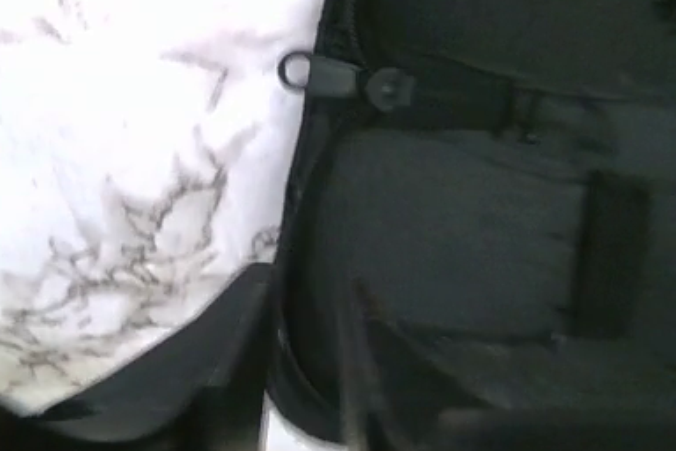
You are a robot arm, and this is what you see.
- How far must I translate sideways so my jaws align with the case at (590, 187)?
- Close to 8 cm right.
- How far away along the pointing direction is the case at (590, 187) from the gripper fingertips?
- Around 4 cm forward.
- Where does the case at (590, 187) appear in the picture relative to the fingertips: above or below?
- The case at (590, 187) appears above the fingertips in the picture.
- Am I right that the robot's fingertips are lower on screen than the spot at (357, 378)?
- No.
